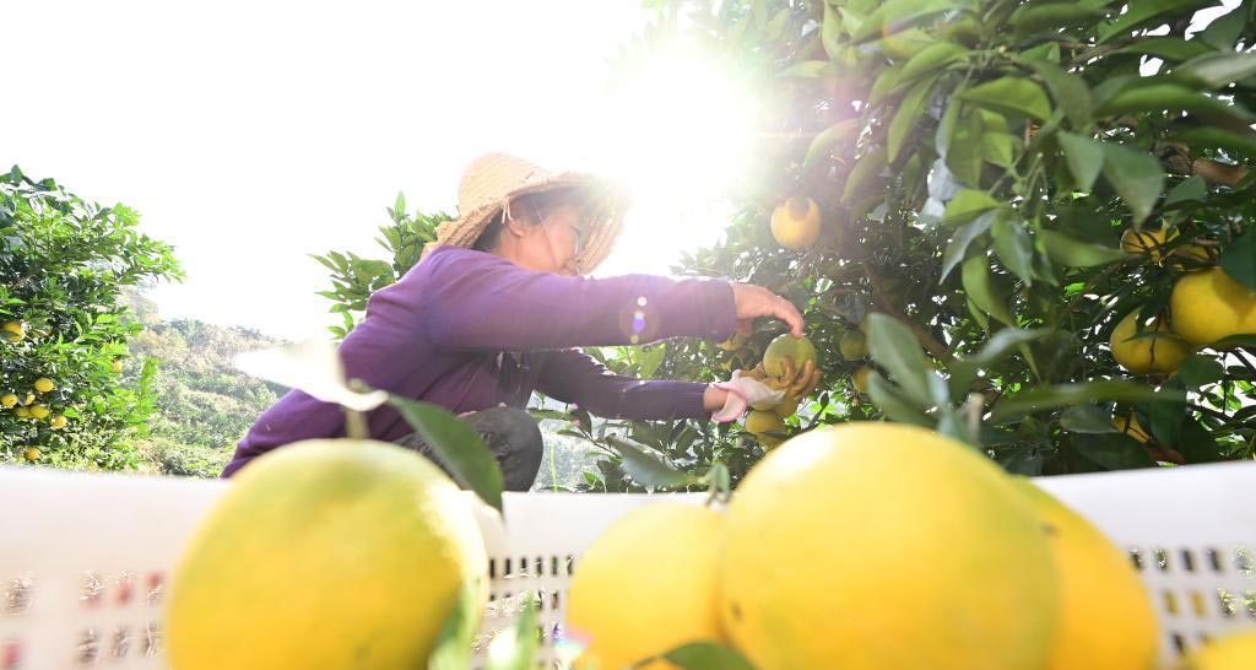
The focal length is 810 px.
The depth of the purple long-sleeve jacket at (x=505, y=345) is 1.4 metres.
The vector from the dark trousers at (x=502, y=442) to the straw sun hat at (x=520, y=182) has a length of 0.6 metres.
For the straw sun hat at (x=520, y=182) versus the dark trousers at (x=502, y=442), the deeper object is the straw sun hat.
